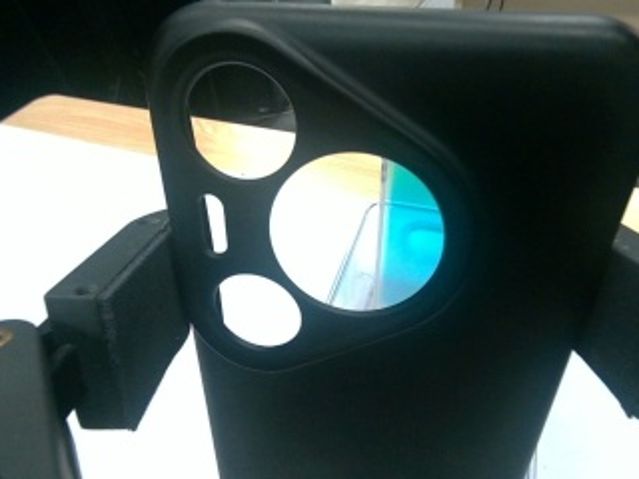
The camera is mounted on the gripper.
The depth of the spot at 16,76 is 1283 mm.
The distance between the camera and the spot at 42,236 comes out to 382 mm.
The nearer to the camera, of the spot at 102,64 and the spot at 586,416, is the spot at 586,416.
Between the spot at 146,448 and the spot at 32,140, the lens is nearest to the spot at 146,448.
The spot at 580,412 is at a depth of 219 mm.
The distance of the spot at 586,416 from the spot at 42,236 is about 422 mm.
From the spot at 32,140 to the spot at 102,64 it is 1084 mm.
